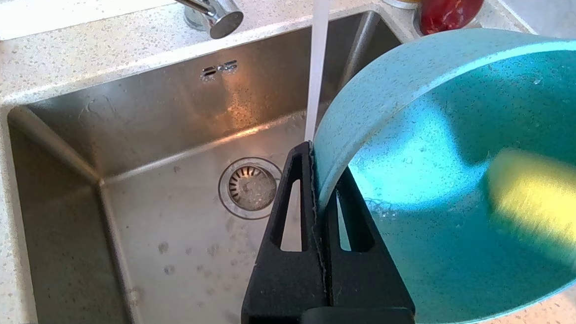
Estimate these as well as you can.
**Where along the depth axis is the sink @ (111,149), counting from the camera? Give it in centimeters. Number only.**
48.9

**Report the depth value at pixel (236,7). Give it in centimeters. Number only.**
35.7

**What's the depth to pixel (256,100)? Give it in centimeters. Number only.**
54.8

